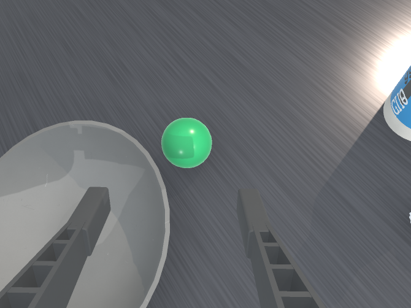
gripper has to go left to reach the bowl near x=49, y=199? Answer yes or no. Yes
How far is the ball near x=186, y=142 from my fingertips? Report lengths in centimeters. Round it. 7 cm
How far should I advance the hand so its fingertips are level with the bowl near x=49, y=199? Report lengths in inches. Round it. 4 in
